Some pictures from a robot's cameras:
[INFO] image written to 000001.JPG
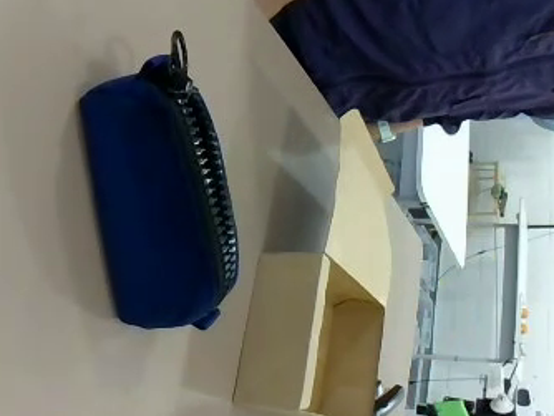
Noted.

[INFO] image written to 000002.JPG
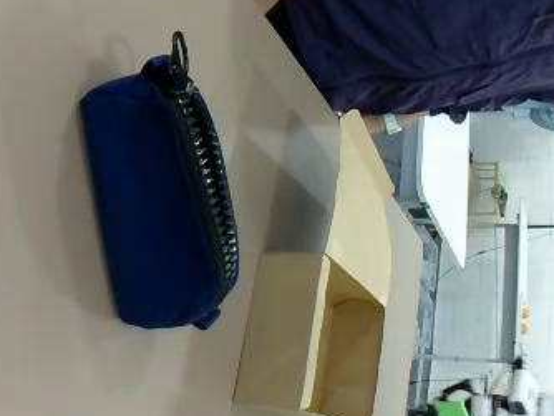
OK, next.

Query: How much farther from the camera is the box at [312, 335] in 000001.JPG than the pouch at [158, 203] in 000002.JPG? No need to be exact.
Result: 0.19 meters
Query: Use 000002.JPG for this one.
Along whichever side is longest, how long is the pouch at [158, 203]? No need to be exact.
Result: about 0.21 meters
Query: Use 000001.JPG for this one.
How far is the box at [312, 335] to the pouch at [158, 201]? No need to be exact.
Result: about 0.27 meters
